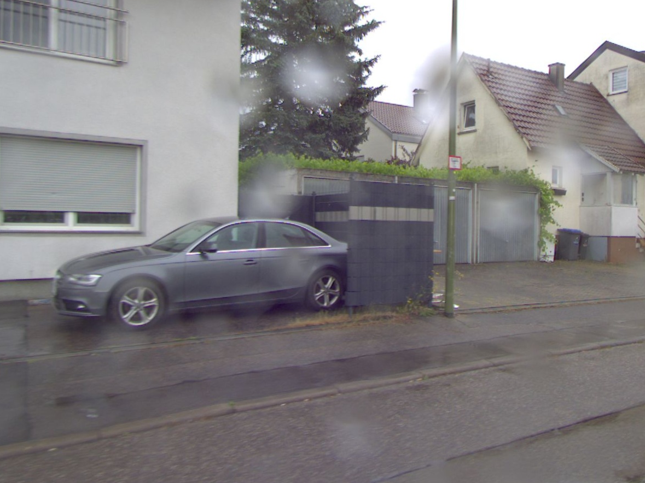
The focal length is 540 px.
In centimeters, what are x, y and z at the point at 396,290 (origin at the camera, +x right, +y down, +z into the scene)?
(116, 73, 833)

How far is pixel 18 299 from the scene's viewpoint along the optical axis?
877cm

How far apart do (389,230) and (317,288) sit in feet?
4.60

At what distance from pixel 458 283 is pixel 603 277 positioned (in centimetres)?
477

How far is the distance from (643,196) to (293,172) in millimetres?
16427

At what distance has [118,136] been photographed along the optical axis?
9537 mm

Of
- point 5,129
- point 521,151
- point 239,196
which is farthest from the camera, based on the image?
point 521,151

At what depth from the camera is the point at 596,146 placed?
1892cm

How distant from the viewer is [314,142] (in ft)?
77.1

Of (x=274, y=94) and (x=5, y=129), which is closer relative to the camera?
(x=5, y=129)

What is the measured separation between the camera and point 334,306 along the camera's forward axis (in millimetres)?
7935

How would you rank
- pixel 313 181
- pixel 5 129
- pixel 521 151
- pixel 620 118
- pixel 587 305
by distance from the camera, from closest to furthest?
1. pixel 5 129
2. pixel 587 305
3. pixel 313 181
4. pixel 521 151
5. pixel 620 118

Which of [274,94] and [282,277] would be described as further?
[274,94]

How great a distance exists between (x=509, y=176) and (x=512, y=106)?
3.07 m

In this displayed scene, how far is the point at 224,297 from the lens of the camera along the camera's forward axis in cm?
764

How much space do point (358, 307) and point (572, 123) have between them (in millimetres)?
15956

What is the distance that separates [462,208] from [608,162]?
6392 millimetres

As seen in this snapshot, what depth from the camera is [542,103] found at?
19.9 metres

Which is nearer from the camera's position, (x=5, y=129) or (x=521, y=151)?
(x=5, y=129)

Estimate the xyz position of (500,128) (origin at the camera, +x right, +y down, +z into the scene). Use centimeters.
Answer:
(635, -387, 1879)

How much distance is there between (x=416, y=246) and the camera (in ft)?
27.6

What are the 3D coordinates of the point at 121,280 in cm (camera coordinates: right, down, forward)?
(-248, 45, 680)

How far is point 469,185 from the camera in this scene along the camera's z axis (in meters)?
15.9
